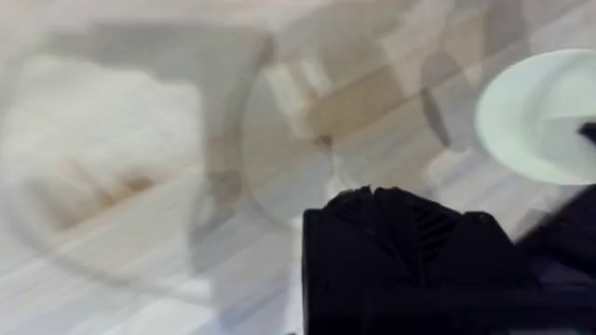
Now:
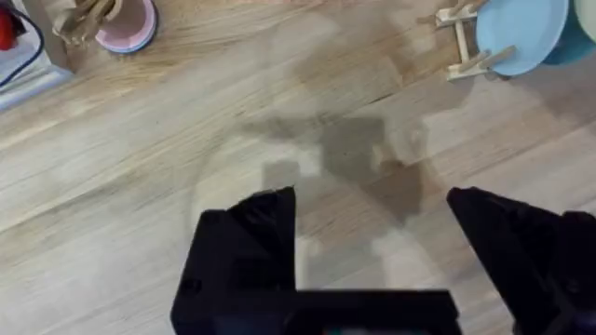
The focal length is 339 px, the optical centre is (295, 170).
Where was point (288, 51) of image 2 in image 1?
out of view
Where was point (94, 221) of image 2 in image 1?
out of view
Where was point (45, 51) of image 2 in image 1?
out of view
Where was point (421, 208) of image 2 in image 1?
[339, 152]
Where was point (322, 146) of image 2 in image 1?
[208, 67]
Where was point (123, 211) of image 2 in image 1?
out of view
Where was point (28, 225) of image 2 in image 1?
out of view
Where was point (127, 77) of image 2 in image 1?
out of view
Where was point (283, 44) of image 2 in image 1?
out of view
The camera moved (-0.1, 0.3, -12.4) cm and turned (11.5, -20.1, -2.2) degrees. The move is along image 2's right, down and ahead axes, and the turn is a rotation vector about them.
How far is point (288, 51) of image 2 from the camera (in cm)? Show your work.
In image 1: out of view, so can't triangulate
Depth ≈ 42.3 cm
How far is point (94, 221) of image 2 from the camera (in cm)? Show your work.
In image 1: out of view, so can't triangulate
Depth ≈ 42.2 cm
